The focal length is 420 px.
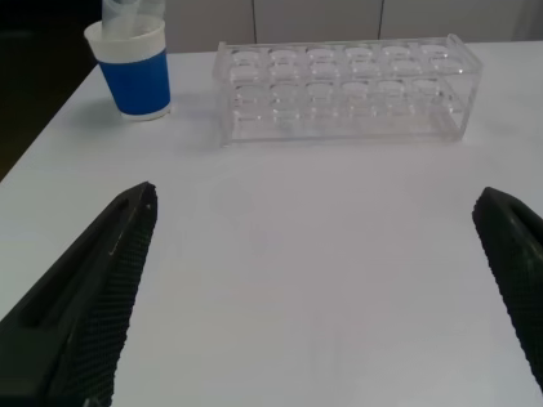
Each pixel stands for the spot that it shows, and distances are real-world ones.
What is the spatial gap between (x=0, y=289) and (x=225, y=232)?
0.16 metres

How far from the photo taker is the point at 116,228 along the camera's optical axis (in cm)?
9.7

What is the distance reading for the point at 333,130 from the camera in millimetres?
411

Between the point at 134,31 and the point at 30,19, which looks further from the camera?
the point at 30,19

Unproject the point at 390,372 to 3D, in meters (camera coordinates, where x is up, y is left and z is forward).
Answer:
(-0.096, -0.067, 0.232)

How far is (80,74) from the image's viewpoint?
244.6cm

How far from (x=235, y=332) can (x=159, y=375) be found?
50 millimetres

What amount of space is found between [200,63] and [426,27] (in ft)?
3.00

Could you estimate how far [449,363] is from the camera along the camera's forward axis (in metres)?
0.23

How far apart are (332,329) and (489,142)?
262 millimetres

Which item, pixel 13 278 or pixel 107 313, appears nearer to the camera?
pixel 107 313

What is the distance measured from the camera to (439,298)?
26.7 centimetres

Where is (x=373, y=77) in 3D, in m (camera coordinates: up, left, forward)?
(0.113, -0.092, 0.377)

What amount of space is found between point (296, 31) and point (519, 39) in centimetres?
63.9

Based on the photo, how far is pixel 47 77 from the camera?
7.999 ft

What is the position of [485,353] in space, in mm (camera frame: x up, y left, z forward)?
(-87, -124, 237)

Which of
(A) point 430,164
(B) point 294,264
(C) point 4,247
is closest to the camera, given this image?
(B) point 294,264

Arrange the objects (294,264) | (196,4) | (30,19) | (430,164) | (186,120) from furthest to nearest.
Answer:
(30,19), (196,4), (186,120), (430,164), (294,264)

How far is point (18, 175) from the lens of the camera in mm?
392

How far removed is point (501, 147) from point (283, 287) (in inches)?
10.28

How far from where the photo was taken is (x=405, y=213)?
0.33 m

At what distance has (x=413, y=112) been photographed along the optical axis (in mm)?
399
